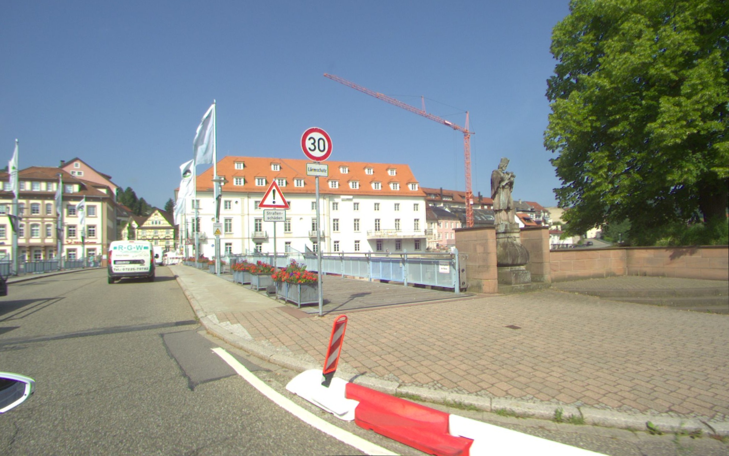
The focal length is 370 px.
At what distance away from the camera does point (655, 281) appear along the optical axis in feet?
36.4

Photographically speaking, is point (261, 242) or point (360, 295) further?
point (261, 242)

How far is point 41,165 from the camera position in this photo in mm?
61364

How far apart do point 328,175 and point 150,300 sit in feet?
22.8

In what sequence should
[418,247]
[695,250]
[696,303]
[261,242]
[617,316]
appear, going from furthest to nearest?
[418,247]
[261,242]
[695,250]
[696,303]
[617,316]

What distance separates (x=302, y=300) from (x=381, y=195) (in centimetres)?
5817

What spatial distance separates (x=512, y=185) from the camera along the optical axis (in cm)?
1019

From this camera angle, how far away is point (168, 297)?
10.8 m

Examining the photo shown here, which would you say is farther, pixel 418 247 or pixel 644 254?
pixel 418 247

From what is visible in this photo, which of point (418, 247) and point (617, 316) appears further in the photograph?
point (418, 247)

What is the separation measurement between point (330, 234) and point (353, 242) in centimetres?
423

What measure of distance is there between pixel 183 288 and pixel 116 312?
4.31 m

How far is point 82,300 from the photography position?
10376mm

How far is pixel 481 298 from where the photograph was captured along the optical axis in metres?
8.68

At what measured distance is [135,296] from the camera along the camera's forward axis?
11094 mm

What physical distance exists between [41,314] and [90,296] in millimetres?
3482

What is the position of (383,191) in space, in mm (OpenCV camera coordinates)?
(3267, -7396, 66288)

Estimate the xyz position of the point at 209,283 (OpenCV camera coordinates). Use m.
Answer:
(-5.68, 1.71, 13.60)

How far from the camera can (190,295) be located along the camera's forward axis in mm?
10334

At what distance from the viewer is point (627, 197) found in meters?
12.8

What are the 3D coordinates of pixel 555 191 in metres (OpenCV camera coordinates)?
(8.33, -1.82, 16.31)

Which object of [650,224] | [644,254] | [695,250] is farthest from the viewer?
[650,224]

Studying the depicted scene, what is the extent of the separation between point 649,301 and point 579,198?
8.56 metres
